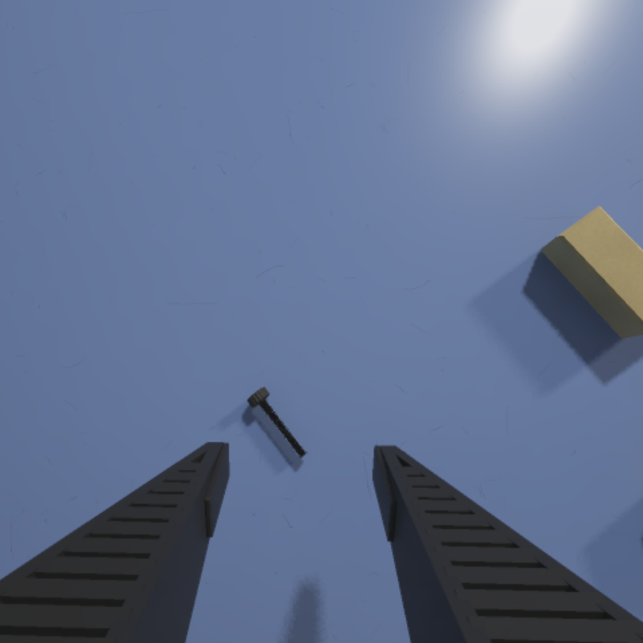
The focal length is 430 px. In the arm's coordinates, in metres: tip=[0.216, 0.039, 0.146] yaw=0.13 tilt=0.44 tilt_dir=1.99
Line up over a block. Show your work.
Block: pixel (615, 275)
Going straight down, the gripper lands at: (317, 440)
Error right in the picture ~ 0.111 m
Error up in the picture ~ 0.065 m
Picture right, in the arm's axes = (cos(yaw), sin(yaw)) = (cos(0.13), sin(0.13)) = (0.992, 0.130)
Picture up, in the arm's axes = (-sin(yaw), cos(yaw)) = (-0.130, 0.992)
Move = error right * picture right + error up * picture up = 0.111 * (0.992, 0.130) + 0.065 * (-0.130, 0.992) = (0.102, 0.079) m
Target = tip + move = (0.216, 0.039) + (0.102, 0.079) = (0.318, 0.118) m
Length of the move = sqrt(0.102**2 + 0.079**2) = 0.129 m
Lined up before moving (within 0.02 m)? 0.129 >= 0.02, so no
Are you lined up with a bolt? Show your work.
Bolt: pixel (275, 418)
Going straight down, the gripper lands at: (317, 440)
Error right in the picture ~ -0.017 m
Error up in the picture ~ 0.009 m
Picture right, in the arm's axes = (cos(yaw), sin(yaw)) = (cos(0.13), sin(0.13)) = (0.992, 0.130)
Picture up, in the arm's axes = (-sin(yaw), cos(yaw)) = (-0.130, 0.992)
Move = error right * picture right + error up * picture up = -0.017 * (0.992, 0.130) + 0.009 * (-0.130, 0.992) = (-0.018, 0.007) m
Target = tip + move = (0.216, 0.039) + (-0.018, 0.007) = (0.198, 0.046) m
Length of the move = sqrt((-0.018)**2 + 0.007**2) = 0.019 m
Lined up (within 0.02 m)? 0.019 < 0.02, so yes
